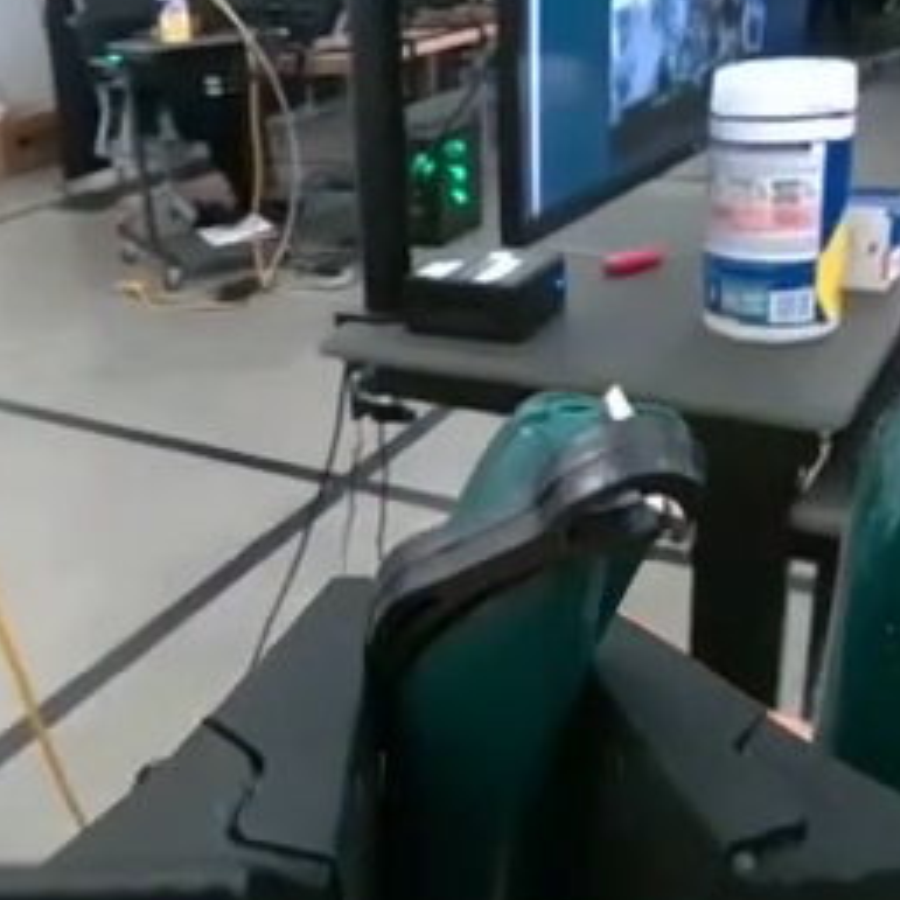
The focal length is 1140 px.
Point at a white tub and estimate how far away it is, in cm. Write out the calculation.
Position in the image: (779, 194)
Edge pixels: (772, 341), (785, 58)
Size in the image = sqrt((785 - 772)^2 + (341 - 58)^2) = 283 px
True size ≈ 22.7 cm
Distance from the camera = focal length * true size / size in the image = 1140 * 22.7 / 283 = 91.4 cm
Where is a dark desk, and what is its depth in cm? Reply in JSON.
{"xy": [604, 351], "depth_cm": 97.4}
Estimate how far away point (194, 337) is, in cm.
453.7
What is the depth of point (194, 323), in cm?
467.5
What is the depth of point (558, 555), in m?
0.075
